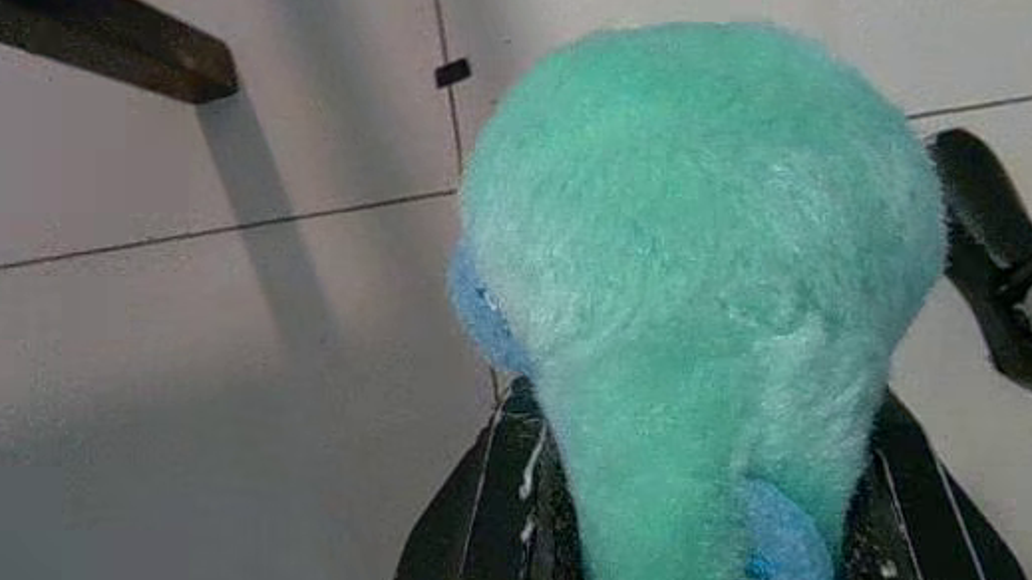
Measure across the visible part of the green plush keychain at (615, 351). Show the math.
Real span ≈ 4.3 cm
Edges: (460, 312), (874, 417)
Span in the image = √((874 − 460)² + (417 − 312)²) = 427 px
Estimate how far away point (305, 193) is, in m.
0.631
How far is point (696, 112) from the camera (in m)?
0.078
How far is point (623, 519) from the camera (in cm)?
7.0
